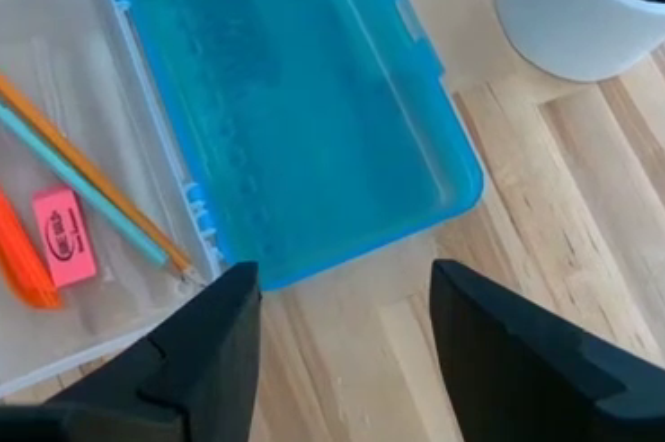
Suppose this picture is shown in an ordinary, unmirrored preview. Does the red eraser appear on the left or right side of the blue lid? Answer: Left
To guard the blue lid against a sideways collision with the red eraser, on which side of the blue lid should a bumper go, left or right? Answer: Left
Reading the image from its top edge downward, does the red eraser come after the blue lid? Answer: Yes
